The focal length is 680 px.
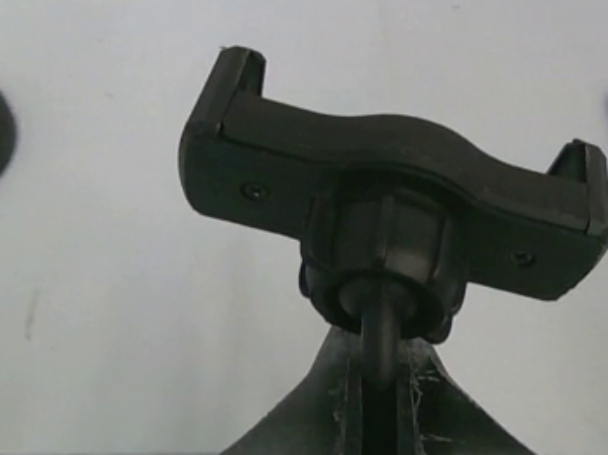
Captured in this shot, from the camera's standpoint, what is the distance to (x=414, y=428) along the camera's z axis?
0.269 feet

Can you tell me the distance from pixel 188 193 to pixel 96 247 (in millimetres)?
238

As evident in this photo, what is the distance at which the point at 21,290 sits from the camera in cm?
34.1

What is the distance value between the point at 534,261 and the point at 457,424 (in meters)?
0.048

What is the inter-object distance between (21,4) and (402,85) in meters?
0.251

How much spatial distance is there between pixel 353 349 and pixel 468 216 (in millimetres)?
31

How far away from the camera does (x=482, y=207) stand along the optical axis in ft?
0.374

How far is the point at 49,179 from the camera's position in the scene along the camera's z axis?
14.96 inches

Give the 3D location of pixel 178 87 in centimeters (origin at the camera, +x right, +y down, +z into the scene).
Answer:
(-7.4, -8.4, 42.3)

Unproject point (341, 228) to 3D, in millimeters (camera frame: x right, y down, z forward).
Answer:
(7, 0, 118)

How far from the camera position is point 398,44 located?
451 millimetres

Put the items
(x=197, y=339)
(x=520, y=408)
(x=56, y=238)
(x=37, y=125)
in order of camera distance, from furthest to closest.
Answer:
1. (x=37, y=125)
2. (x=56, y=238)
3. (x=197, y=339)
4. (x=520, y=408)

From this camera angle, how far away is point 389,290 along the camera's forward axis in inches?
4.45

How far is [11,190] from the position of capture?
37.6 cm

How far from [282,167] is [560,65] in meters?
0.382

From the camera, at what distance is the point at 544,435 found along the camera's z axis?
30.0cm

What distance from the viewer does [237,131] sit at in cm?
12.0

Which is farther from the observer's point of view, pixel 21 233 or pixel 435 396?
pixel 21 233

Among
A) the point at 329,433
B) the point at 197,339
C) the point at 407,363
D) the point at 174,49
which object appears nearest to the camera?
the point at 329,433

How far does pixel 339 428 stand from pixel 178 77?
0.372m

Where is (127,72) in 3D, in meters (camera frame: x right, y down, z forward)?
(-0.105, -0.094, 0.428)

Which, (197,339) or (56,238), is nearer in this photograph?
(197,339)

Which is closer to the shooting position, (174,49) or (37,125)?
(37,125)
